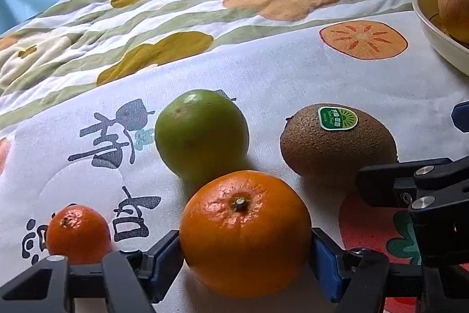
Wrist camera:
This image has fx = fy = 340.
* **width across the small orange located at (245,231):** 2 in
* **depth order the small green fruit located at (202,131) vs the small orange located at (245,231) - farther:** the small green fruit
